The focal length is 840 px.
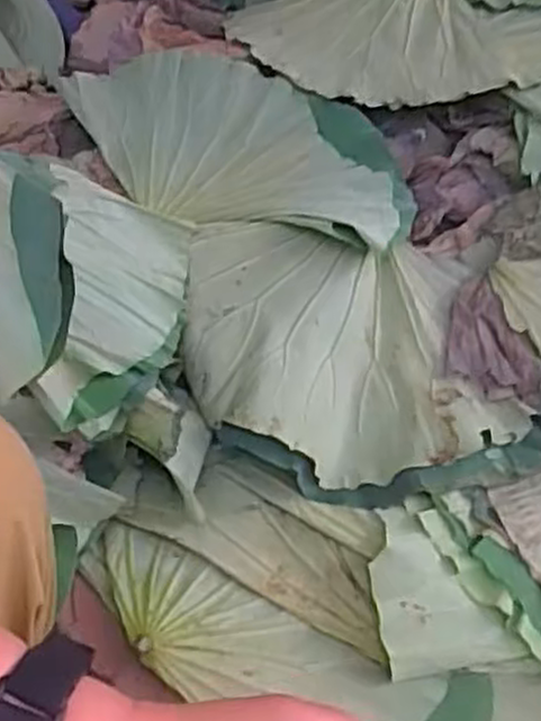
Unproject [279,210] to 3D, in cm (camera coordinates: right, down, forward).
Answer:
(0.9, -18.9, 105.9)

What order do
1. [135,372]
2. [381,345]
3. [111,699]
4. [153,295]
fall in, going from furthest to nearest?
[381,345] → [153,295] → [135,372] → [111,699]

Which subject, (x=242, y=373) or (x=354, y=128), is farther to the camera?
(x=354, y=128)

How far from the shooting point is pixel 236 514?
927 millimetres

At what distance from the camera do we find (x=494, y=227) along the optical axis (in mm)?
1124

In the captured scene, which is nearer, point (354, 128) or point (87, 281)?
point (87, 281)

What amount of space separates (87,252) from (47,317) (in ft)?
0.951

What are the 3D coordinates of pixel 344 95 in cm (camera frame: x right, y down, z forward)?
(10.5, -38.9, 124.1)

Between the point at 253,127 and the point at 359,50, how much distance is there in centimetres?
24.3

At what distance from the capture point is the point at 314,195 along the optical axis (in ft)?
3.591

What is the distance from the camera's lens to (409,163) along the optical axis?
121.0 cm

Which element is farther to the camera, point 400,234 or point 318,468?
point 400,234

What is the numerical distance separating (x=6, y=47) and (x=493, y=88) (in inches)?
40.09

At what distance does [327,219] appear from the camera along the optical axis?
102.3 cm

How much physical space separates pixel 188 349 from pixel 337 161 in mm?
410

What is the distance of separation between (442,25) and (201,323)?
0.715 metres

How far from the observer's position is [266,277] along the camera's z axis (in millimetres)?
1004

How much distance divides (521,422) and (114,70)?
852 millimetres

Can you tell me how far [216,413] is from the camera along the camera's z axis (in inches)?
35.76

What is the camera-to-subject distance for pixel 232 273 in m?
0.998

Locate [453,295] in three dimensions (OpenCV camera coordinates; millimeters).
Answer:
(228, -83, 1087)

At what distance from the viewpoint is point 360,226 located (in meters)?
1.035

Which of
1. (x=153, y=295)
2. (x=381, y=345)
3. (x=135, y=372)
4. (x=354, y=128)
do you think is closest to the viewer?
(x=135, y=372)
